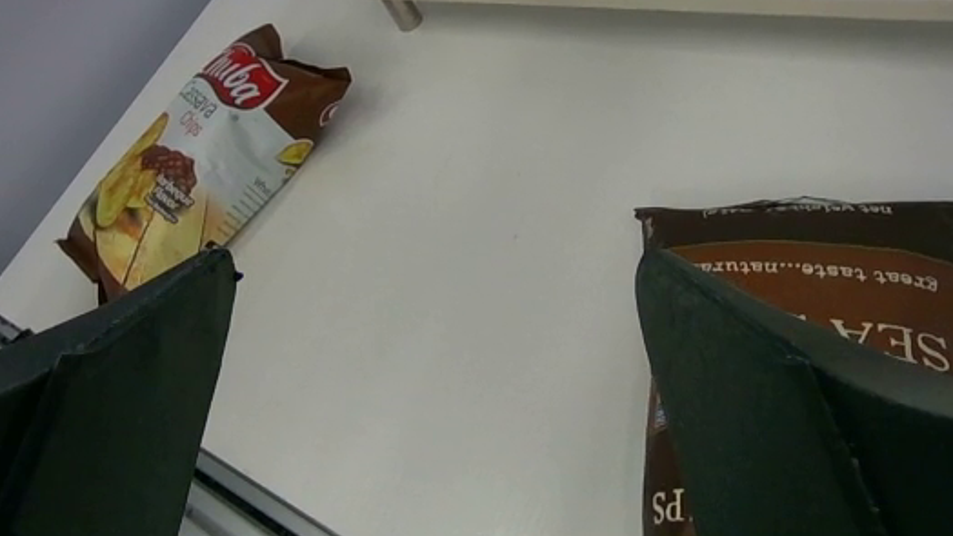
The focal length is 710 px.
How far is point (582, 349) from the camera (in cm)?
41.9
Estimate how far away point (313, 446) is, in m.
0.458
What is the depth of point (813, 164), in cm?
42.2
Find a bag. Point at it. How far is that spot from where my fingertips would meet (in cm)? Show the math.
Where the fingertips would meet: pixel (431, 269), depth: about 14.9 cm
Bag: pixel (248, 119), depth: about 56.6 cm
Ahead = object depth - fingertip depth = 56.6 - 14.9 = 41.7 cm
Right of the fingertips: about -15.1 cm
Down from the fingertips: about -6.5 cm
Straight-line distance = sqrt(ahead^2 + right^2 + down^2) = sqrt(41.7^2 + (-15.1)^2 + (-6.5)^2) = 44.8 cm
